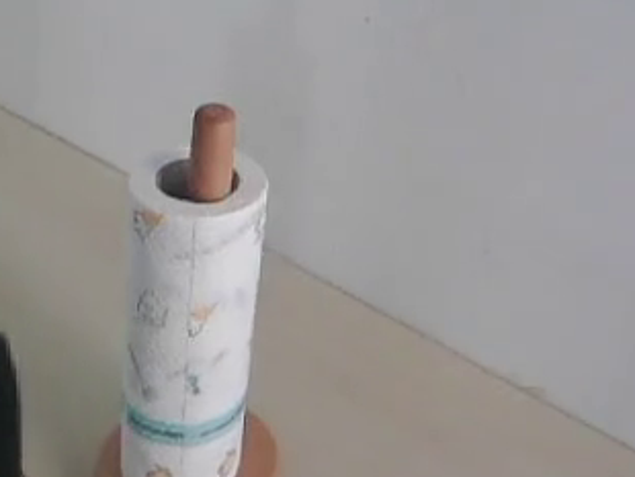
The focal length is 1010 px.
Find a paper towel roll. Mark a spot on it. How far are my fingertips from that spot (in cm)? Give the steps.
Where the fingertips would meet: pixel (436, 405), depth ≈ 12.0 cm
Paper towel roll: pixel (195, 252), depth ≈ 58.9 cm
Forward = object depth - fingertip depth = 58.9 - 12.0 = 46.9 cm
Right of the fingertips ≈ -14.3 cm
Down from the fingertips ≈ 3.5 cm
Total distance = sqrt(forward^2 + right^2 + down^2) = sqrt(46.9^2 + (-14.3)^2 + 3.5^2) = 49.2 cm
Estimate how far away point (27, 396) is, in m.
0.792
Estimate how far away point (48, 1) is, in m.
1.004
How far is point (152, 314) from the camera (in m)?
0.618
